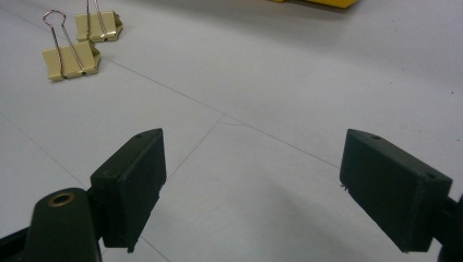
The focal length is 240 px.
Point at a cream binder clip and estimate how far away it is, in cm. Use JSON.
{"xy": [98, 24], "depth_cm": 24.0}
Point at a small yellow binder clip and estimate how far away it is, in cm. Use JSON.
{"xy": [72, 59], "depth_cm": 20.9}
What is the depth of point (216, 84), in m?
0.19
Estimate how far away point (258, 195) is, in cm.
13.6
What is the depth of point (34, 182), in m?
0.15
